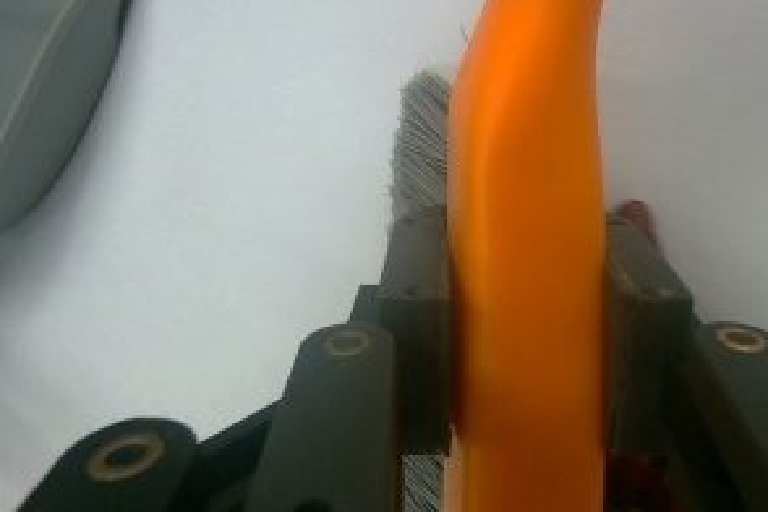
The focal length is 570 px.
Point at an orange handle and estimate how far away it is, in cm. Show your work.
Location: (526, 205)
Endpoints: (454, 259), (603, 263)
Apparent span = sqrt((603 - 454)^2 + (263 - 259)^2) = 149 px
Physical span: about 2.1 cm
Depth = focal length * physical span / apparent span = 570 * 2.1 / 149 = 8.0 cm
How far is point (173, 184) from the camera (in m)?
0.188
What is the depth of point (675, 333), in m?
0.075
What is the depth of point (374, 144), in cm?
15.2
